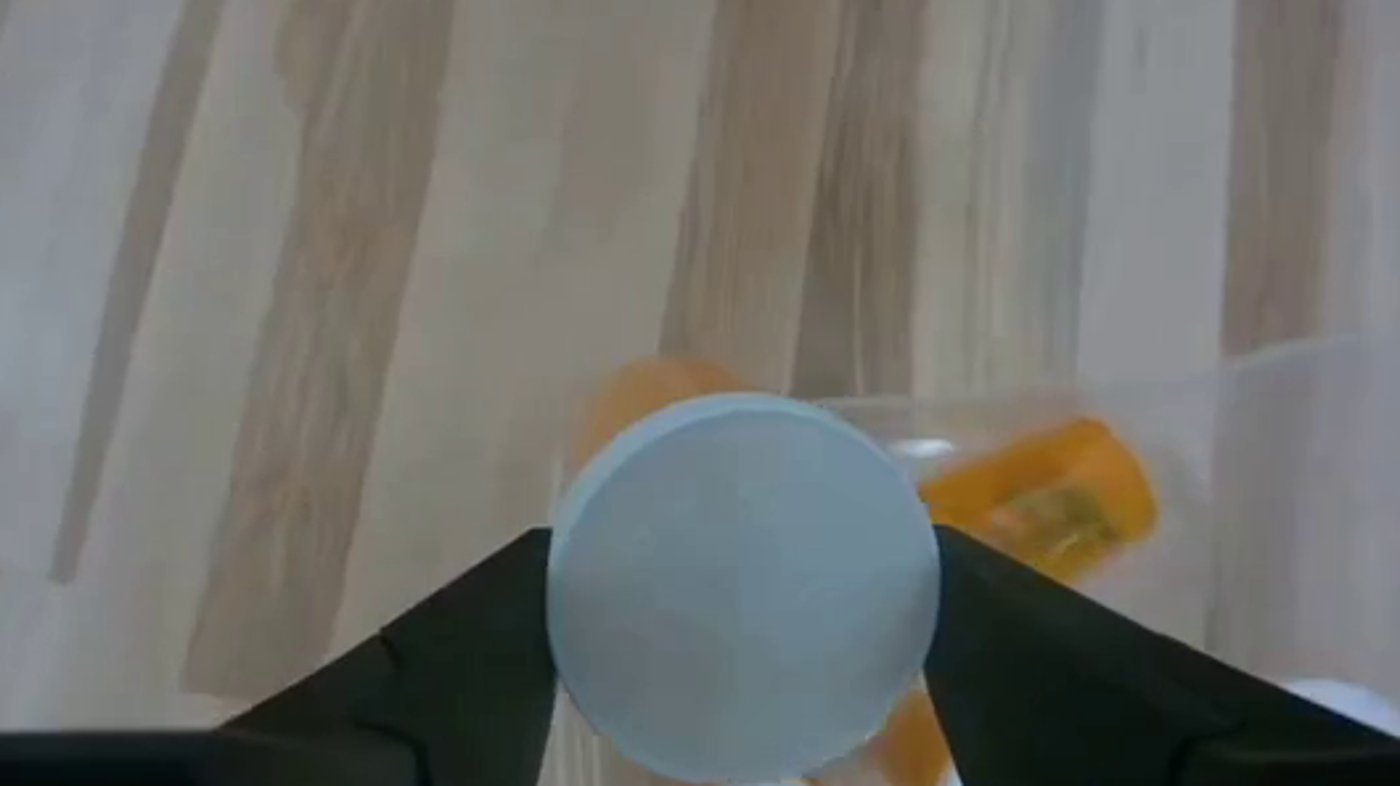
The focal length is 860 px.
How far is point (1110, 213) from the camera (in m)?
0.280
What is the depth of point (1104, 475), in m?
0.238
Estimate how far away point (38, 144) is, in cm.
30.7
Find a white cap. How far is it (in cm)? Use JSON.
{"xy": [744, 578], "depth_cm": 9.5}
